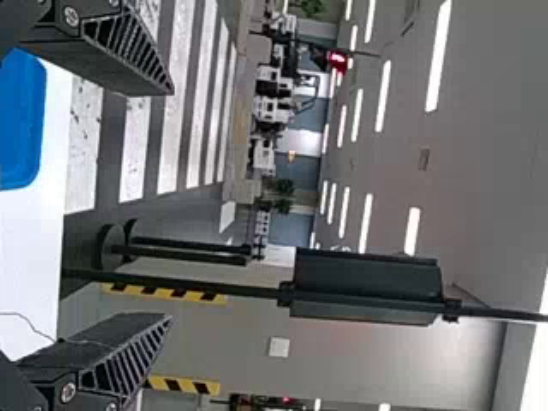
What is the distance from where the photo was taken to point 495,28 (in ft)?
9.557

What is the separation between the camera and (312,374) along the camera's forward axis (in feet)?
7.876

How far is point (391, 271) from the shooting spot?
1.709 meters

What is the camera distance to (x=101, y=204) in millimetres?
2239

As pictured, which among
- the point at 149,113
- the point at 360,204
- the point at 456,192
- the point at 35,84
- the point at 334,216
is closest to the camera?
the point at 35,84

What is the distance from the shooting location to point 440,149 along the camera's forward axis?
374.9 centimetres

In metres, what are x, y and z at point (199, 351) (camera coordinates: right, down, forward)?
(-0.469, 0.938, 2.426)

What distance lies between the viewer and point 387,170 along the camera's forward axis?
18.314ft

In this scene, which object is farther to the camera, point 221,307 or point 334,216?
point 334,216

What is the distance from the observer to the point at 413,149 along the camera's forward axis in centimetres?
460.0

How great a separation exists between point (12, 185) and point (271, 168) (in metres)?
8.252

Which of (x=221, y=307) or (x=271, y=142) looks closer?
(x=221, y=307)

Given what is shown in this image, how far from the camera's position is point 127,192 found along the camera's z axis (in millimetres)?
2573

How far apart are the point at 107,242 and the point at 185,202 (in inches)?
69.79

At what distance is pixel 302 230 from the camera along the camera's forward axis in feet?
29.825

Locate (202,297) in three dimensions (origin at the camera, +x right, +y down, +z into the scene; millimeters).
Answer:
(-440, 578, 2391)

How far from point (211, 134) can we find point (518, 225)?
3.734 m

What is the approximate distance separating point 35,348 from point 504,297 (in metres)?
2.755

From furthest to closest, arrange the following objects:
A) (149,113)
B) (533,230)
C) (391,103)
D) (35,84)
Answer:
(391,103)
(149,113)
(533,230)
(35,84)

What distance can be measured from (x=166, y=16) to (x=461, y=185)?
2.862m

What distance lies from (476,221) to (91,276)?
2769 mm

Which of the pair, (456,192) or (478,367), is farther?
(456,192)

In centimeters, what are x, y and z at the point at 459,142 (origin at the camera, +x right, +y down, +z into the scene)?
(176.7, -59.6, 335.9)
